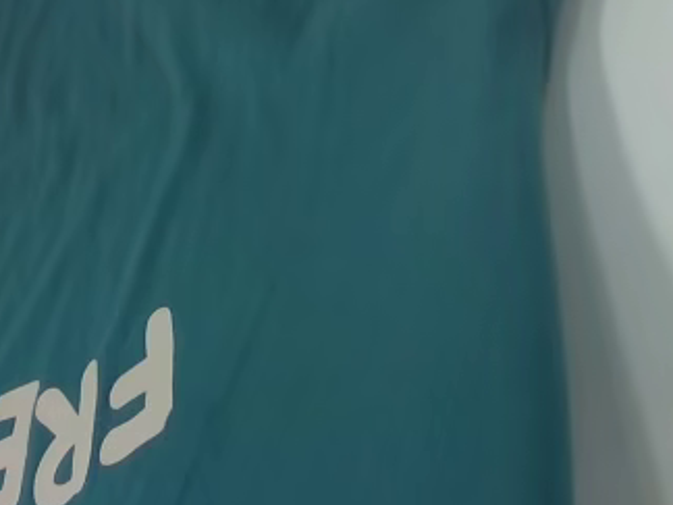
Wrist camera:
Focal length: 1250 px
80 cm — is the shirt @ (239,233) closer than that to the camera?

Yep

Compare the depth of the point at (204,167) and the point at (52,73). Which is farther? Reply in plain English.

Looks like the point at (52,73).

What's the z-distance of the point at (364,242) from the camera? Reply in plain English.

Estimated at 34.7 cm.

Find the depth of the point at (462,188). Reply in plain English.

Close to 33.1 cm.

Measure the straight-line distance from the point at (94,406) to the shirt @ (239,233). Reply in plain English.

It's about 7.5 cm.

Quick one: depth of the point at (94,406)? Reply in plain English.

The depth is 40.2 cm.

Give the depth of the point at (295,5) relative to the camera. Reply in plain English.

Roughly 42.8 cm from the viewpoint.

